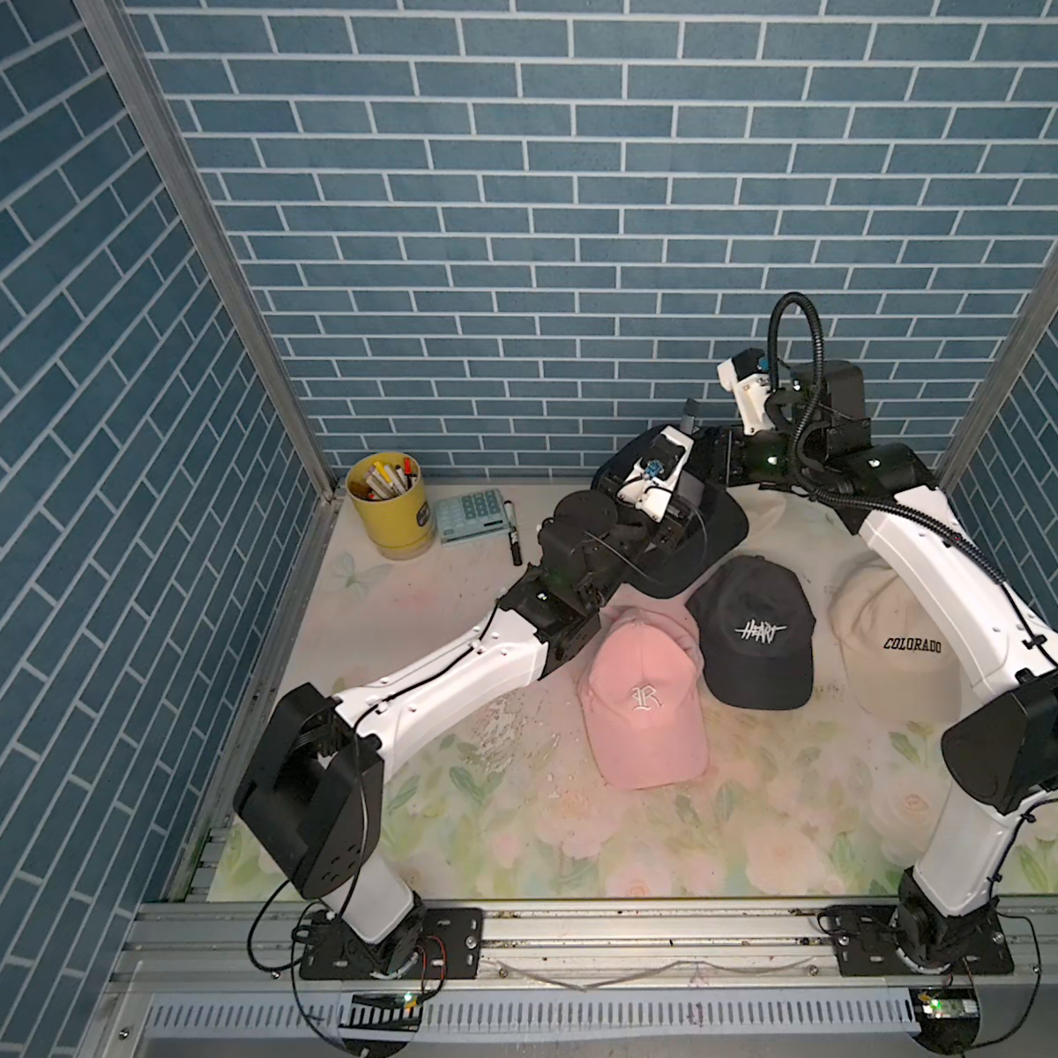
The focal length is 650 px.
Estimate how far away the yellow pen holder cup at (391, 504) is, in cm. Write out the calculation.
Physical span ≈ 18.0 cm
Opposite edges: (391, 451), (391, 558)
Span in the image = 558 - 451 = 107 px
Depth = focal length · physical span / span in the image = 650 · 18.0 / 107 = 109.3 cm
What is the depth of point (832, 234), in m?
0.909
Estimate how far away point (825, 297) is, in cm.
98.5
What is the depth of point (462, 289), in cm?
97.2
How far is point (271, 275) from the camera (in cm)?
94.8
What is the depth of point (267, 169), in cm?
84.4
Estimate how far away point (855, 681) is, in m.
0.979
